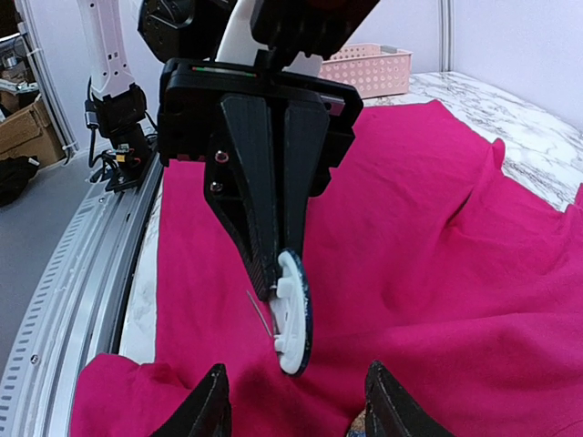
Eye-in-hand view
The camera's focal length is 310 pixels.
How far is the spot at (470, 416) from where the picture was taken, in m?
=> approx. 0.127 m
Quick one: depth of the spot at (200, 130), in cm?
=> approx. 13.4 cm
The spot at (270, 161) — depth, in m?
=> approx. 0.113 m
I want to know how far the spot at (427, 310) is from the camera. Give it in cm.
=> approx. 18.7 cm
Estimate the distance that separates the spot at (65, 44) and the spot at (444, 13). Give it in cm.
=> approx. 94.6 cm
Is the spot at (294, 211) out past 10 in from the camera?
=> no
